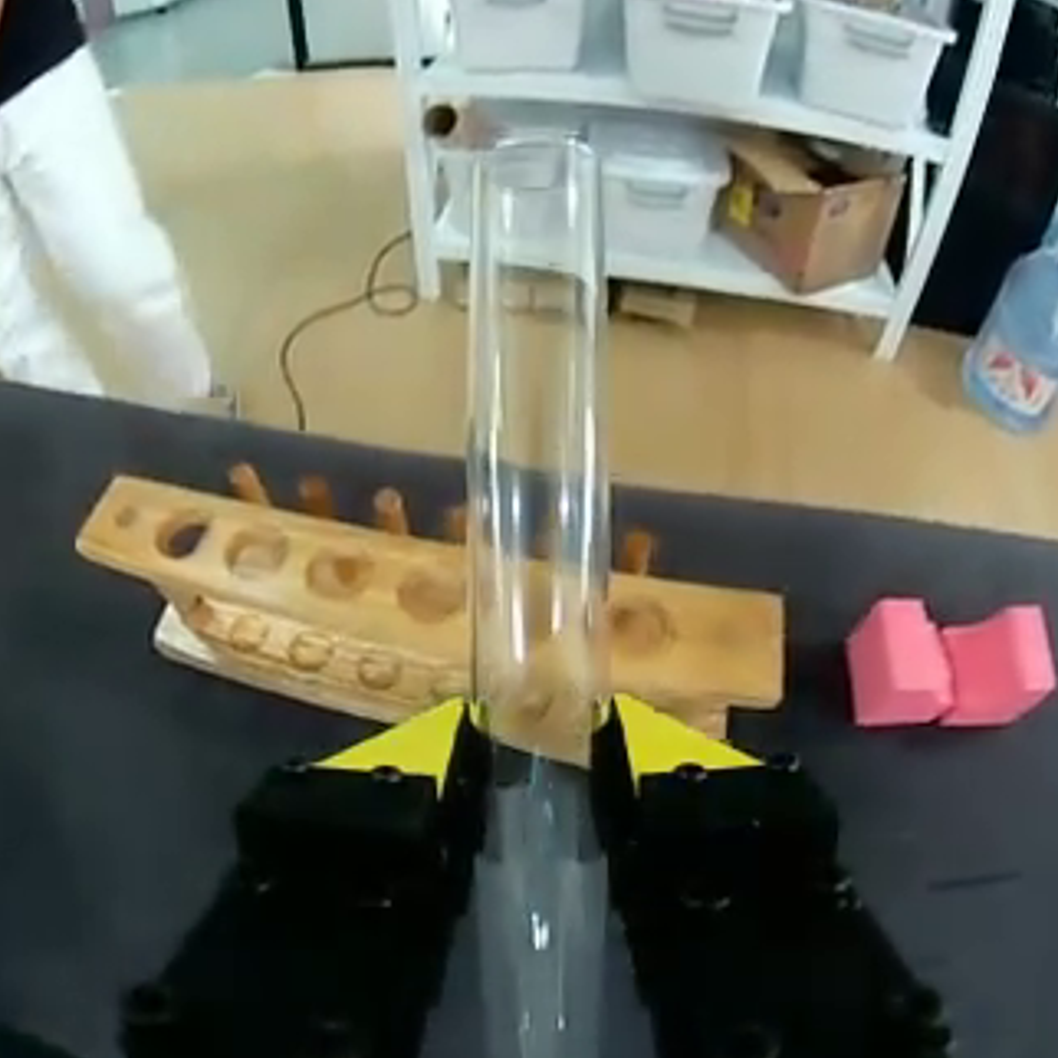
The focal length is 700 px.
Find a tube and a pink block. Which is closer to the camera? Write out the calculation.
Tube: pixel (540, 484), depth ~ 11.0 cm
Pink block: pixel (898, 655), depth ~ 24.0 cm
Comparison: 11.0 < 24.0
Closer: tube
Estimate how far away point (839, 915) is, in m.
0.06
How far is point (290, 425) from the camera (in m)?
1.42
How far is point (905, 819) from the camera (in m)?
0.23
